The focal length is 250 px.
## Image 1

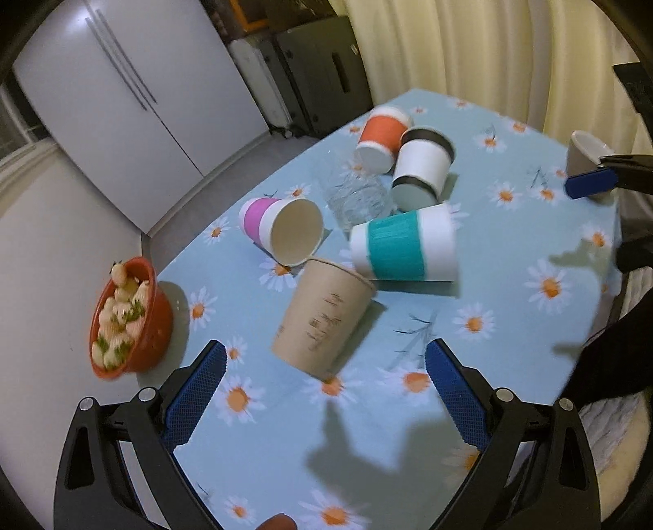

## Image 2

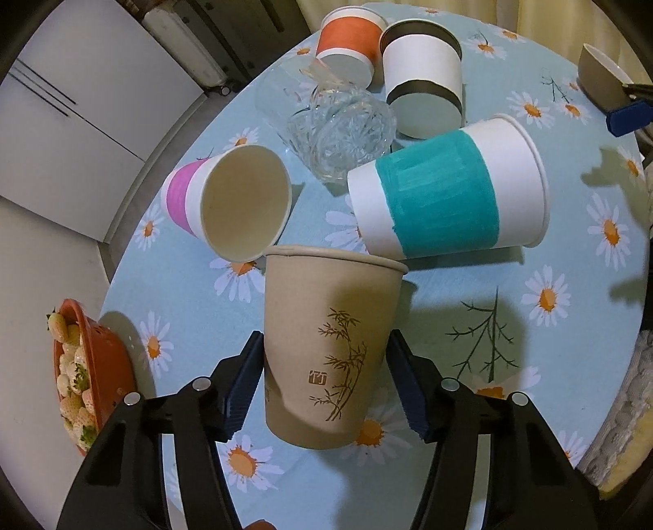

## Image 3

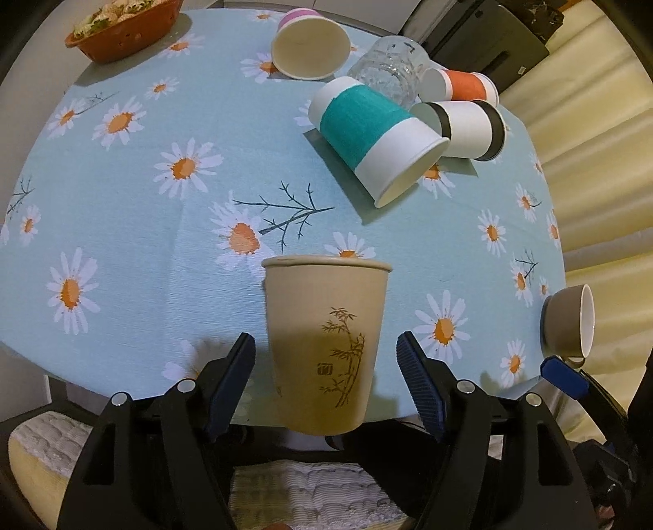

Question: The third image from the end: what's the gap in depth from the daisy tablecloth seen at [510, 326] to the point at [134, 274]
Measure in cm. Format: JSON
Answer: {"value_cm": 12}

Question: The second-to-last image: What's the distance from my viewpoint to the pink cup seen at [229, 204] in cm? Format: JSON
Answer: {"value_cm": 13}

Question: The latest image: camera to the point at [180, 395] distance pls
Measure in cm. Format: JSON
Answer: {"value_cm": 6}

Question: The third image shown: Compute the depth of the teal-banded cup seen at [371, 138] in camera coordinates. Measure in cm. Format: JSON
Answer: {"value_cm": 14}

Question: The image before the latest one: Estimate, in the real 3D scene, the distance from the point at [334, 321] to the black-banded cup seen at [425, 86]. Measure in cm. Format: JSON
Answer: {"value_cm": 15}

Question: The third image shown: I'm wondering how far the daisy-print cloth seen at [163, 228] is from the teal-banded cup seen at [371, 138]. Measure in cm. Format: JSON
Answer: {"value_cm": 15}

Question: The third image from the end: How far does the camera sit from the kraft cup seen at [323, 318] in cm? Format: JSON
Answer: {"value_cm": 19}

